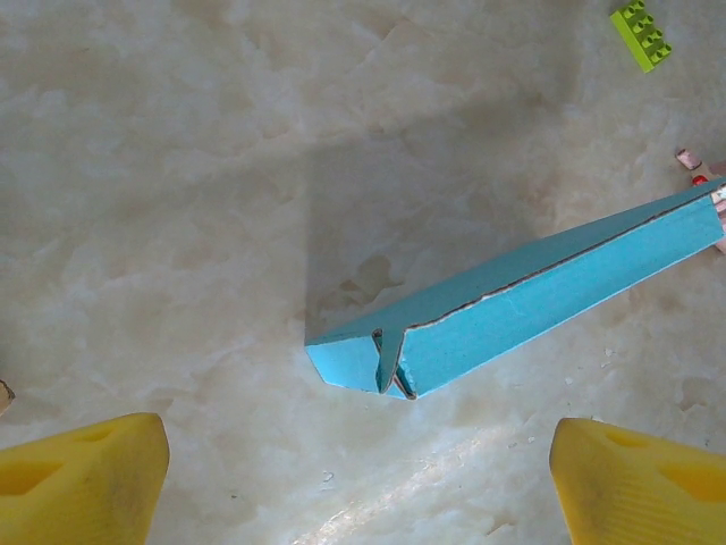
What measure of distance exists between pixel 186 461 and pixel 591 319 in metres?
0.313

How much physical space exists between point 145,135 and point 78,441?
9.39 inches

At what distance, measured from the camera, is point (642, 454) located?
73 mm

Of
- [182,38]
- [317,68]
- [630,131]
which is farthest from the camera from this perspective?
[630,131]

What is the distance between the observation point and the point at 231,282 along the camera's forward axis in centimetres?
27.5

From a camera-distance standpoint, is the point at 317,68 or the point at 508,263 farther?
the point at 317,68

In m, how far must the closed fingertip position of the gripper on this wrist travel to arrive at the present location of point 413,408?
0.217

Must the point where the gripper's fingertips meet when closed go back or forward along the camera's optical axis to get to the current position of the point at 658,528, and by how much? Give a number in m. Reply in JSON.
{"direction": "back", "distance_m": 0.031}

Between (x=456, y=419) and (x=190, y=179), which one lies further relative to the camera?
(x=456, y=419)

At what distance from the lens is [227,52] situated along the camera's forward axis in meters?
0.294

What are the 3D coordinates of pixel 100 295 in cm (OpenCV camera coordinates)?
(-14.5, 1.1, 25.1)

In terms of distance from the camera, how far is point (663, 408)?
14.49 inches

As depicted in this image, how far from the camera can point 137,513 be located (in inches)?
3.29

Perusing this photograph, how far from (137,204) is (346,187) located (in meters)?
0.132

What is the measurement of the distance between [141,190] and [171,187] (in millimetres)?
17

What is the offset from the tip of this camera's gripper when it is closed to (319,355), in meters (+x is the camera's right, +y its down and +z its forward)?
(-0.022, 0.012, 0.168)

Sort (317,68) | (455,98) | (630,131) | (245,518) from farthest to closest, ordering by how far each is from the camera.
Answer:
(630,131)
(455,98)
(317,68)
(245,518)

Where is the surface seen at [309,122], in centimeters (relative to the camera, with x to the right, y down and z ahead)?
(-3.2, -10.6, 30.6)

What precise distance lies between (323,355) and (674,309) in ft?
1.075

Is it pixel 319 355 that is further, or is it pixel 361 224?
pixel 361 224

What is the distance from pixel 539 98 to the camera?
374mm

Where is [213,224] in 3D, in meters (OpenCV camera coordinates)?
(-0.088, -0.032, 0.276)

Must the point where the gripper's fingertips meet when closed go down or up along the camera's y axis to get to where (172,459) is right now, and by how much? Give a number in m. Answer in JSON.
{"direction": "down", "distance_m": 0.069}

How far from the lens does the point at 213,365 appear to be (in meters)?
0.265

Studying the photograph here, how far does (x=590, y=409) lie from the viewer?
345 mm

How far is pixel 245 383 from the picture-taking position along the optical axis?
269mm
